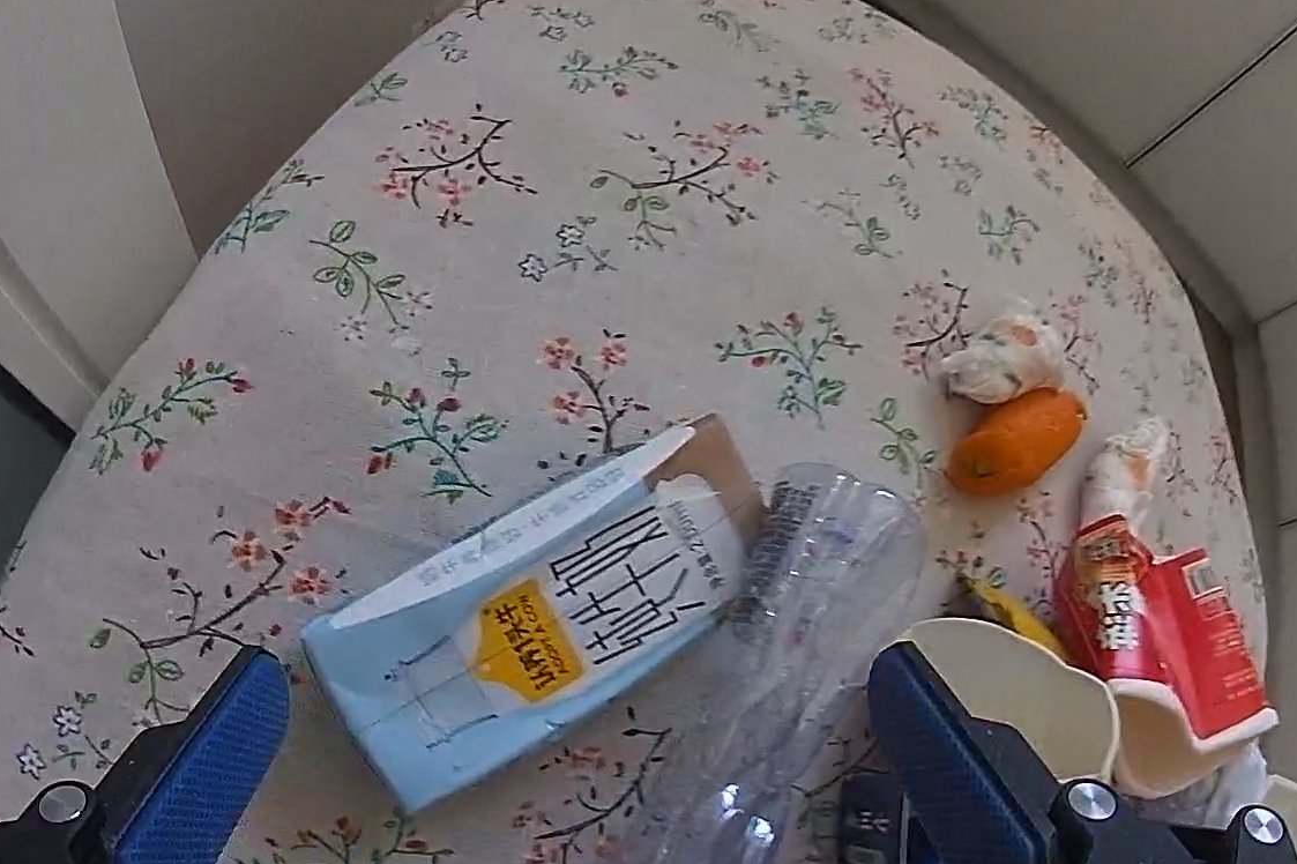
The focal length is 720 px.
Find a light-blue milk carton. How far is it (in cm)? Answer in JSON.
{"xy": [548, 611], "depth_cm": 14.9}
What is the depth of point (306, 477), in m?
0.177
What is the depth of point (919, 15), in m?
0.734
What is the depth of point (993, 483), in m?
0.234
